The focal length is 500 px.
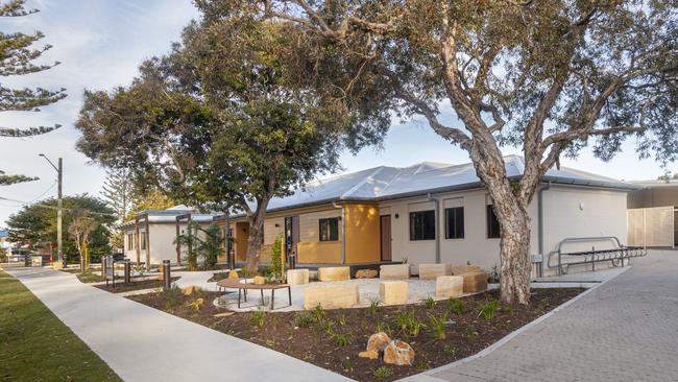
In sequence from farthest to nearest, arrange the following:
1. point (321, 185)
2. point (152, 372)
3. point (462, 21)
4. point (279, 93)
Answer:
point (321, 185)
point (279, 93)
point (462, 21)
point (152, 372)

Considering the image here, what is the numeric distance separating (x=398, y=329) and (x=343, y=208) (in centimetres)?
1215

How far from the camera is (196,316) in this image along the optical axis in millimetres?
10422

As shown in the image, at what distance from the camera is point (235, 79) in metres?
16.0

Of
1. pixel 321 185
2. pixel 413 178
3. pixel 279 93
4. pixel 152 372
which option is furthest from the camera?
pixel 321 185

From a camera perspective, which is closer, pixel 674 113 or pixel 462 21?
pixel 462 21

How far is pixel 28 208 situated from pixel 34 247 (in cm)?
977

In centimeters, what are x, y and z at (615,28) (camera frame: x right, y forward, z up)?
(604, 1094, 354)

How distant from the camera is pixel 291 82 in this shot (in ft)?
43.3

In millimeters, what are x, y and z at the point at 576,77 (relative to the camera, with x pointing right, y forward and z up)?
(5957, 12594, 2841)

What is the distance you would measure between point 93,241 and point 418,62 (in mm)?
40829

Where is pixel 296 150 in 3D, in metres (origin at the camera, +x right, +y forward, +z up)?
(-1.49, 17.64, 1.41)

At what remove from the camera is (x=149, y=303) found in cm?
1309

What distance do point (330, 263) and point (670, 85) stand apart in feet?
45.2

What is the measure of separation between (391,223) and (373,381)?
14577mm

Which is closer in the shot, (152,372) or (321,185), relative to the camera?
(152,372)

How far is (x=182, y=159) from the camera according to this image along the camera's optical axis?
19250 mm

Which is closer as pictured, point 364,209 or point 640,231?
point 364,209

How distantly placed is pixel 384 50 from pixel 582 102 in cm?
527

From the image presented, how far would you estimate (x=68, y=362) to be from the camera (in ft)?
22.9

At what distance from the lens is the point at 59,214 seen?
1419 inches

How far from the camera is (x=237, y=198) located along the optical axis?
19047 millimetres

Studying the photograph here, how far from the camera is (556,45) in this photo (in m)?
10.2
